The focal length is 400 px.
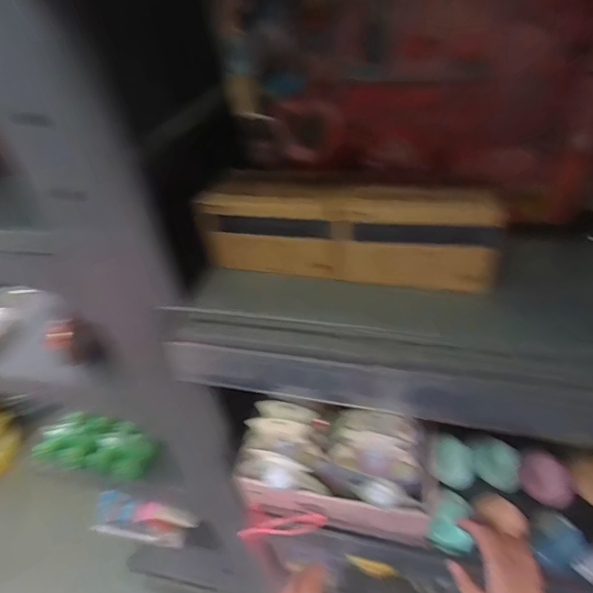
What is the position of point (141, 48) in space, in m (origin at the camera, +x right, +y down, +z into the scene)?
(-0.205, -0.329, 0.533)

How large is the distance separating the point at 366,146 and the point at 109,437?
2.293 ft

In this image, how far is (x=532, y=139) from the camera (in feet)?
1.38

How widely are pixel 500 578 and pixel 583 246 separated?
1.127 ft

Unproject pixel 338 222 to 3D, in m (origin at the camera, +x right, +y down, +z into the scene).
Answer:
(0.040, -0.070, 0.378)

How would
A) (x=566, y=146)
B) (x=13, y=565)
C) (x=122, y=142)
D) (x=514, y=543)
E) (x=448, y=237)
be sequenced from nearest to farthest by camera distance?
(x=448, y=237)
(x=566, y=146)
(x=514, y=543)
(x=122, y=142)
(x=13, y=565)

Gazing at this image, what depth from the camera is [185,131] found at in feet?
1.91

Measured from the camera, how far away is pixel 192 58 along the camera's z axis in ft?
1.75

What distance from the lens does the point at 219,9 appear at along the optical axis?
0.40 meters

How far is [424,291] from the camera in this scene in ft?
1.35

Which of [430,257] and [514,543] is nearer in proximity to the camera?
[430,257]

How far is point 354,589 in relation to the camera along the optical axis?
833 millimetres

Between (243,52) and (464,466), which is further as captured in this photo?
(464,466)

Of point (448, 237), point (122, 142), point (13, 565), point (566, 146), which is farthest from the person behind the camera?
point (13, 565)

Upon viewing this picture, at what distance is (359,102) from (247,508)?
1.961ft

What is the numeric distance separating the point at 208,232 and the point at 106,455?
22.38 inches

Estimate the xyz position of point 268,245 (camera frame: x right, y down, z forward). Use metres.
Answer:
(-0.031, -0.055, 0.432)

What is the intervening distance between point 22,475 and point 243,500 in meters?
1.50

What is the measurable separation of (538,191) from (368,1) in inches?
10.40

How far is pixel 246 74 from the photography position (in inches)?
17.04

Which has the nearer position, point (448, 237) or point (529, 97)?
point (448, 237)

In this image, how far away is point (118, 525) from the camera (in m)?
0.93

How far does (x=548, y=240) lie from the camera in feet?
1.42
